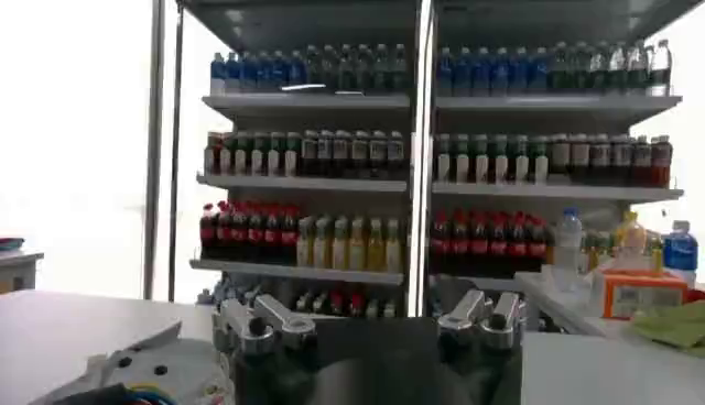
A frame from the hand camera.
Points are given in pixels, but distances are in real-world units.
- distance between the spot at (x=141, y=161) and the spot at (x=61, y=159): 0.6 meters
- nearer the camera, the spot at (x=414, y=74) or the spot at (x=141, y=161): the spot at (x=414, y=74)
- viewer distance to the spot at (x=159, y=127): 2.2 meters
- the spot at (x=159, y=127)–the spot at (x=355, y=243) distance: 1.6 meters
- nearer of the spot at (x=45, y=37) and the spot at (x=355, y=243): the spot at (x=355, y=243)
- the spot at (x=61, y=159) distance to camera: 2.4 meters
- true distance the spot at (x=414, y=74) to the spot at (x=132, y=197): 2.0 meters
